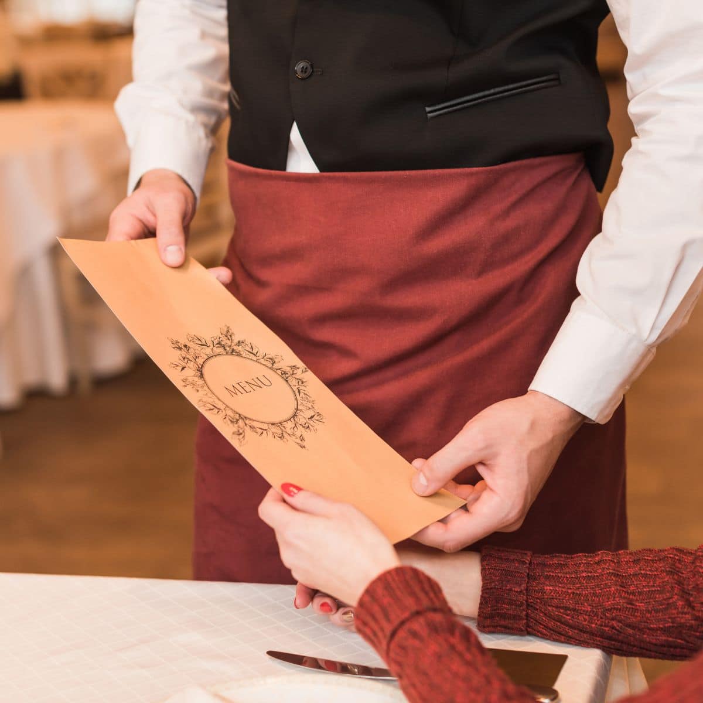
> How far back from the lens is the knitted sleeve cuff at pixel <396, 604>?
98.5 centimetres
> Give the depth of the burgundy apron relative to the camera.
130.6 centimetres
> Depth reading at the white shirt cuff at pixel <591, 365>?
119.1 centimetres
